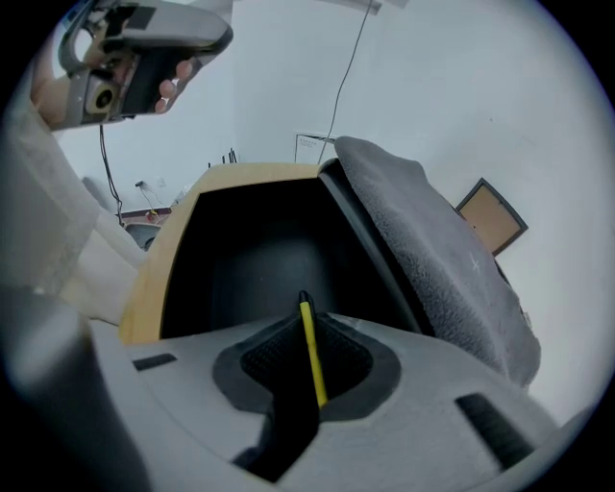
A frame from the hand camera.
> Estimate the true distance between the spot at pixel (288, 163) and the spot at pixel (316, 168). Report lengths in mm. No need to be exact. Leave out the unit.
61
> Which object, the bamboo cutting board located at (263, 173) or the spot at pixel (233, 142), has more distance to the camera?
Not visible.
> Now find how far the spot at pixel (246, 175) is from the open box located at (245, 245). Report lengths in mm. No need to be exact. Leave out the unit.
167
